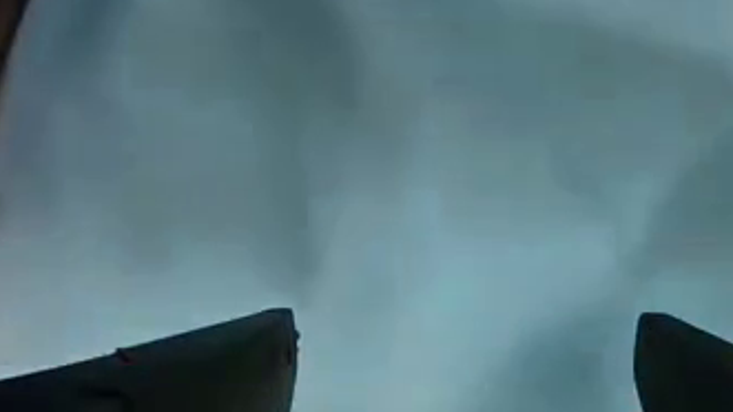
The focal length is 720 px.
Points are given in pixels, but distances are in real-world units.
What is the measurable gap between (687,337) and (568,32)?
84 mm

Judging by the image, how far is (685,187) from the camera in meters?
0.166

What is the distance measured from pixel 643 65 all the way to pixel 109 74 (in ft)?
0.387

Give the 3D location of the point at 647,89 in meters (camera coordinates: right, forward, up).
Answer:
(0.063, 0.158, 0.026)

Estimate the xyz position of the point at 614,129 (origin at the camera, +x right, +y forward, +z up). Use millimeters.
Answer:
(57, 162, 17)

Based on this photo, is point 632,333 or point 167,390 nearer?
point 167,390

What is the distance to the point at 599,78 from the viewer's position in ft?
0.517

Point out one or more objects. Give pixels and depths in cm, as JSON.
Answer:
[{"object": "cloth", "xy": [448, 215], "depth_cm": 17.2}]

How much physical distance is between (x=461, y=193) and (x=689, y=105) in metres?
0.055

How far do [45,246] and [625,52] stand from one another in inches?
5.68

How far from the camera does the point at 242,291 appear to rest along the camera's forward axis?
0.597 ft

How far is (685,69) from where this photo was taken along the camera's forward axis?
155 millimetres

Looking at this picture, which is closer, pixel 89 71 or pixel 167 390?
pixel 167 390

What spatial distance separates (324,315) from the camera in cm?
18.4

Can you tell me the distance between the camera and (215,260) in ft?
0.588

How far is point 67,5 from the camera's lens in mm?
157

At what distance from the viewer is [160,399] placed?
0.074 m
